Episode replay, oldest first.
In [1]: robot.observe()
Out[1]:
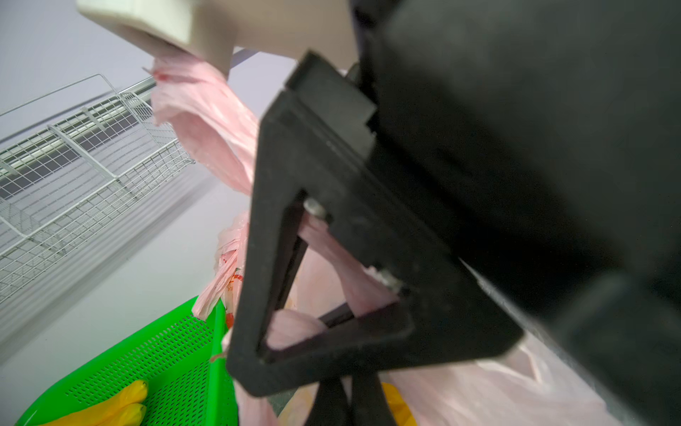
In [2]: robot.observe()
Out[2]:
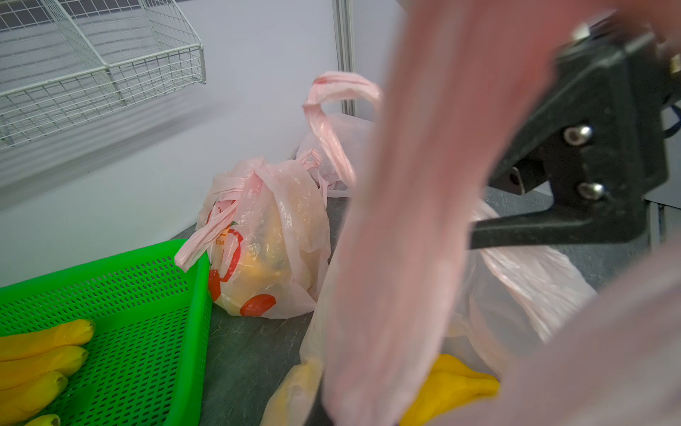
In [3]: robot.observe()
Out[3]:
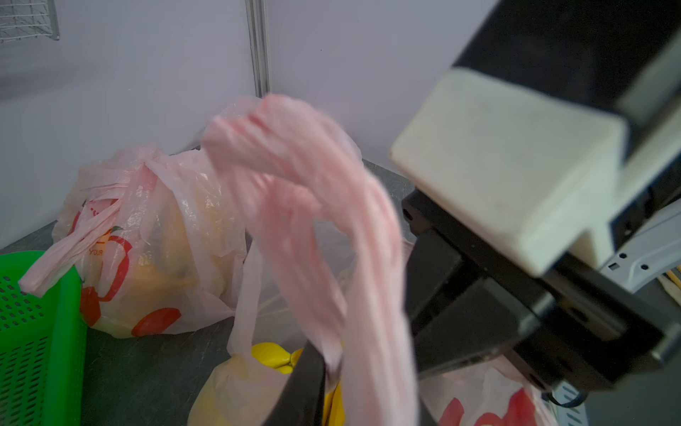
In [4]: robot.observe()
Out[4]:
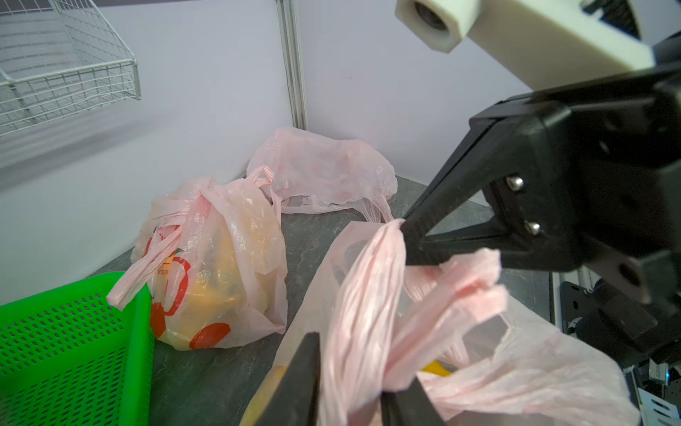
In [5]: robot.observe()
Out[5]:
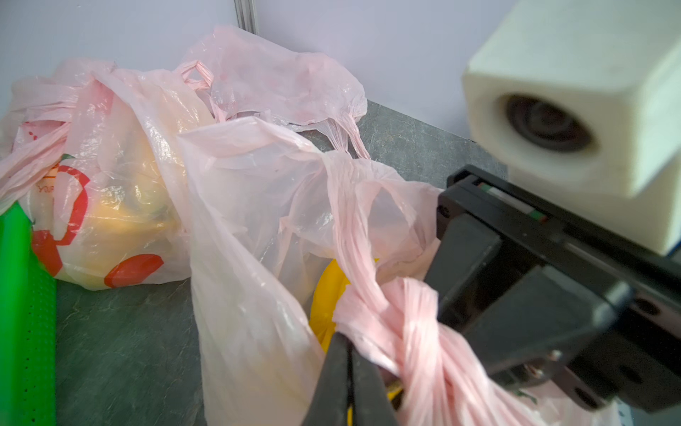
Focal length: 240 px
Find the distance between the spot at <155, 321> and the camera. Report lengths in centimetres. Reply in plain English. That's 25.7 cm.
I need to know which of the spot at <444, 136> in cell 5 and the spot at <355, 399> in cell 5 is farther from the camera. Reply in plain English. the spot at <444, 136> in cell 5
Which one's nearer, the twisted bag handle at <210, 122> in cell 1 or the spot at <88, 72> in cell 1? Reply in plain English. That would be the twisted bag handle at <210, 122> in cell 1.
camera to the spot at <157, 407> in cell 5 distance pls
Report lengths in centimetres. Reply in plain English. Maybe 22.0 cm.
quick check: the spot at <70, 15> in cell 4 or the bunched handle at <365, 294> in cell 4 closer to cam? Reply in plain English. The nearer one is the bunched handle at <365, 294> in cell 4.
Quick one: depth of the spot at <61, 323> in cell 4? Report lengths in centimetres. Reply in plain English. Somewhere near 30.4 cm.
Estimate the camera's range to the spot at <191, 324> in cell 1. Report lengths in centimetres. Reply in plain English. It's about 41.9 cm away.
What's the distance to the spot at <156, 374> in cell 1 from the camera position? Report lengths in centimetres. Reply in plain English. 43.1 cm or so.
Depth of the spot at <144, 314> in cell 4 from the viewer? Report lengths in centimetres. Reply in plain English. The depth is 28.0 cm.
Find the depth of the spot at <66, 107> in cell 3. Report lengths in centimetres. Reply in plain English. 38.7 cm.
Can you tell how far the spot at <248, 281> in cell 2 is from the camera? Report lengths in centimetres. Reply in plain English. About 32.4 cm from the camera.
